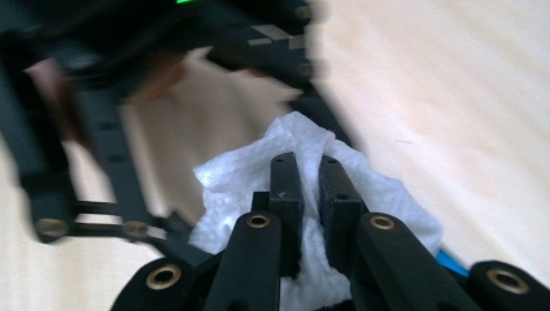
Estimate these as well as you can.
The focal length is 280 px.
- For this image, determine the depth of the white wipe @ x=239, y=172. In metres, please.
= 0.095
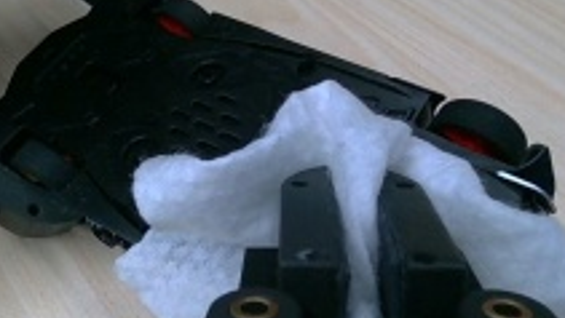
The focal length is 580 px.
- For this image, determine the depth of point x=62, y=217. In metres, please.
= 0.148
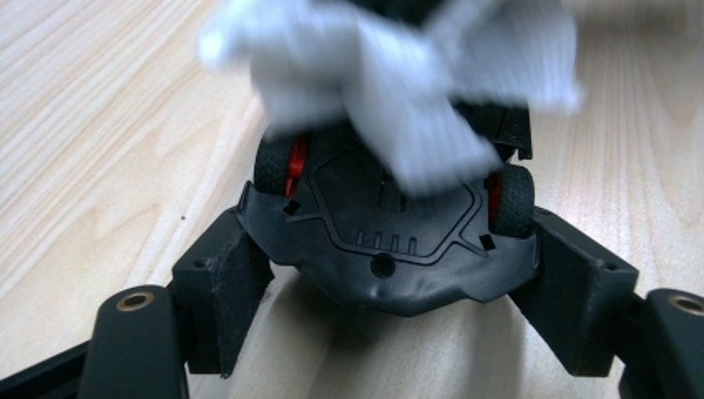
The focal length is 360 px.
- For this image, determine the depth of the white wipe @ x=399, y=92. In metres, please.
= 0.055
